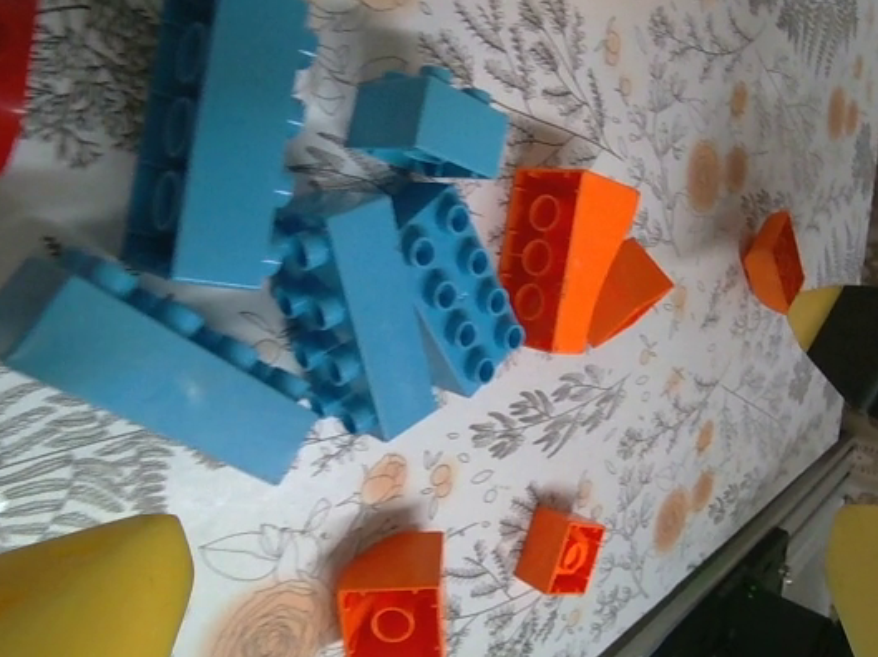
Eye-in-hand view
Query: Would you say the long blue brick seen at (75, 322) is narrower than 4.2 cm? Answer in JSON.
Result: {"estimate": true}
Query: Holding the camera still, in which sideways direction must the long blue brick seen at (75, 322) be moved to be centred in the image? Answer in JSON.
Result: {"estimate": "right"}
